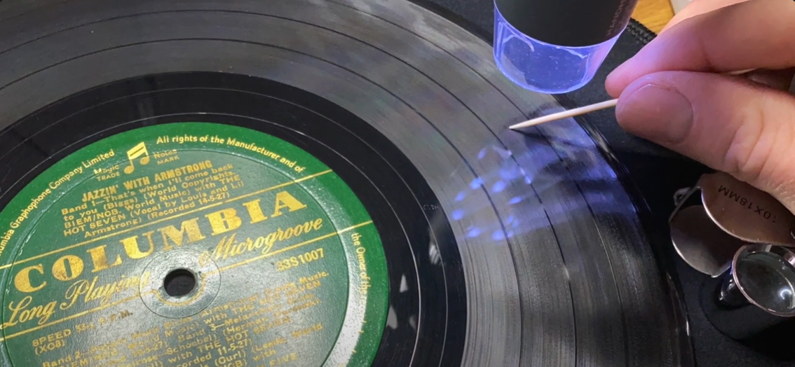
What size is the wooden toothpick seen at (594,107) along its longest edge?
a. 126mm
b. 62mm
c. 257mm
b

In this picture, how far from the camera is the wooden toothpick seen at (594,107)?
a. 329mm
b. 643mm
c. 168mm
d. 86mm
c

